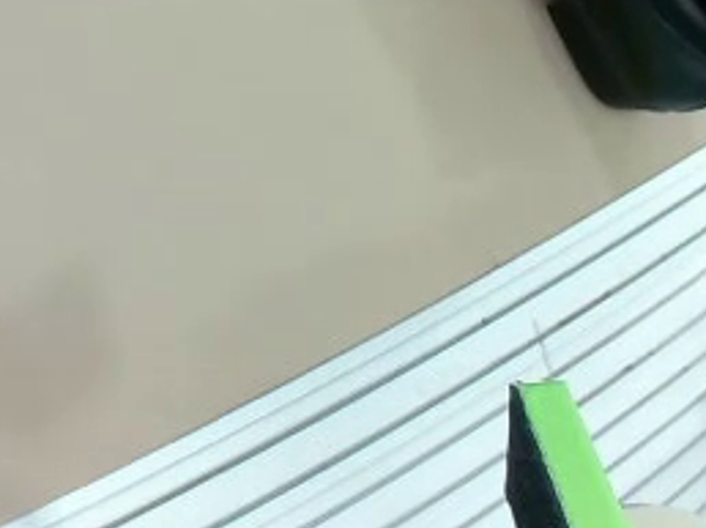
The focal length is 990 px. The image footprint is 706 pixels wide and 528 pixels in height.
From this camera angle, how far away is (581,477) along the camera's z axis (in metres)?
0.123

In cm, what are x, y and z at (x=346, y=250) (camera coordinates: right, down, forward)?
(-0.3, -0.6, 43.6)

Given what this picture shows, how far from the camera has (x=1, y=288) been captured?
366mm

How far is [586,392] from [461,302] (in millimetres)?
132

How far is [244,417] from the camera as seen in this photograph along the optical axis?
57.1cm

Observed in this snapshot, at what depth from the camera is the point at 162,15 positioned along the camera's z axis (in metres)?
0.388

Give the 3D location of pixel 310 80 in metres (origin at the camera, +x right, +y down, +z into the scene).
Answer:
(-0.018, -0.079, 0.422)

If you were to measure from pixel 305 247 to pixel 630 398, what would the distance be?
1.255 ft

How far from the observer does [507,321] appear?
0.654m

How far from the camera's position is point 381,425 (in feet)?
2.017

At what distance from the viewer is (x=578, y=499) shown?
0.390ft

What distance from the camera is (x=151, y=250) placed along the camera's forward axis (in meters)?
0.394

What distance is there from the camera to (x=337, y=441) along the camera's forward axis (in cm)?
60.2

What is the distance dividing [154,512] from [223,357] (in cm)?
18.2

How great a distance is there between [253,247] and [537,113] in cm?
16.4

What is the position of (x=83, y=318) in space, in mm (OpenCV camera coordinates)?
(-106, 23, 383)

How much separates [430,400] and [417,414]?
0.041 feet

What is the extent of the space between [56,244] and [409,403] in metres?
0.306
